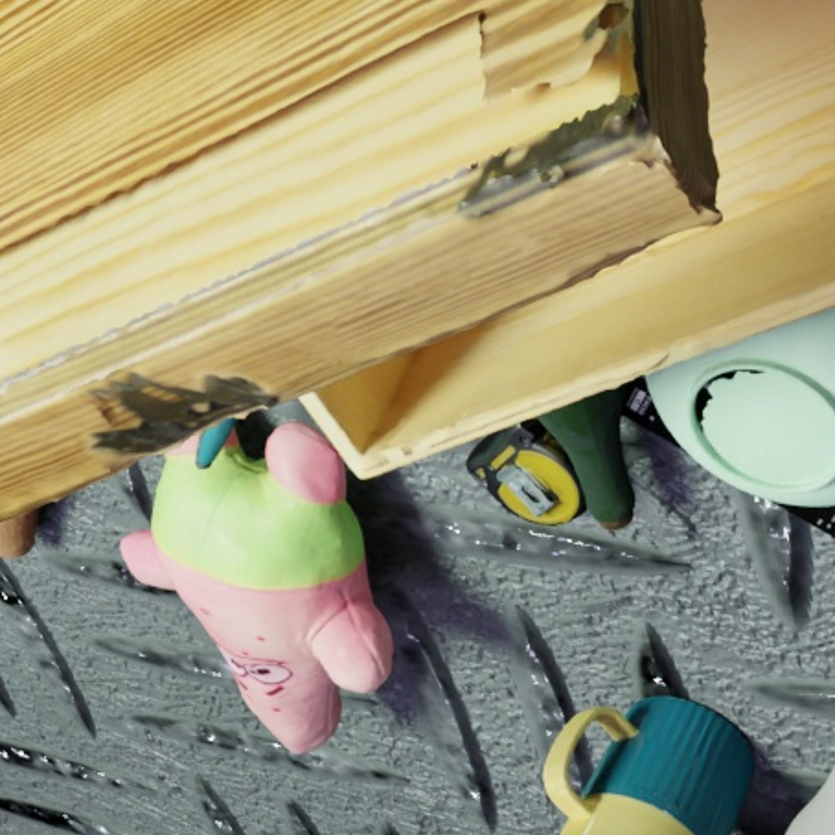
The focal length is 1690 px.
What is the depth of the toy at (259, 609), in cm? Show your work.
Endpoints: (173, 448), (382, 684)
Real size: about 17.5 cm
Apparent size = sqrt((382 - 173)^2 + (684 - 448)^2) = 315 px
Depth = focal length * real size / apparent size = 1690 * 17.5 / 315 = 93.9 cm
